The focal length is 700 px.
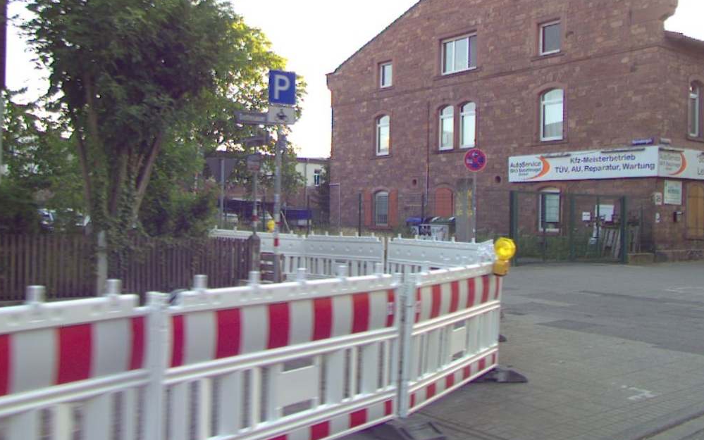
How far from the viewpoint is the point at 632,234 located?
85.0ft

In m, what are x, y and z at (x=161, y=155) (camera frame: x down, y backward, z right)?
(-1.20, -12.99, -3.67)

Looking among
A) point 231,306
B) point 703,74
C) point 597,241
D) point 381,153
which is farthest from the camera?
point 381,153

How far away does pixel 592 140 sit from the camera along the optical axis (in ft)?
91.4

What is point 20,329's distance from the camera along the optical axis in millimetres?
8080

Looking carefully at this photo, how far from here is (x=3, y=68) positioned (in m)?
10.1

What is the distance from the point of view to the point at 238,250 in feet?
37.6

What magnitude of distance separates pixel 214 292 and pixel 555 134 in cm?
2122

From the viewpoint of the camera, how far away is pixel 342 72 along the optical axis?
3869 cm

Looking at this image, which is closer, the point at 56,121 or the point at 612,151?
the point at 56,121

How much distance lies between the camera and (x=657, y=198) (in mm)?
26118

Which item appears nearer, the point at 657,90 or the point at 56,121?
the point at 56,121

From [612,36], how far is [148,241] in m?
22.1

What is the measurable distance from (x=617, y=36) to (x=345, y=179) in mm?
15704

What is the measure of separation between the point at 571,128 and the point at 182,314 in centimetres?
2179

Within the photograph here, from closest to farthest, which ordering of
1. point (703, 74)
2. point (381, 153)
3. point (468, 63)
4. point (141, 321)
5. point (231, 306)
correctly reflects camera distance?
point (231, 306) → point (141, 321) → point (703, 74) → point (468, 63) → point (381, 153)

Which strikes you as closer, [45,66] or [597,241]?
[45,66]

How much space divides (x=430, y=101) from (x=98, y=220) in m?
25.7

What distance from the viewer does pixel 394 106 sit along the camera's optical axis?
35.8 m

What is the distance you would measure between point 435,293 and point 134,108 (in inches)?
221

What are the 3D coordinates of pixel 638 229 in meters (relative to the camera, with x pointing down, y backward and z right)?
(0.30, -26.07, 9.69)

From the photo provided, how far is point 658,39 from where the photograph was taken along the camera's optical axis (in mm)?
26015

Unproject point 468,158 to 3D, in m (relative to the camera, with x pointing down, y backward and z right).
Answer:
(-1.62, -19.59, 3.06)
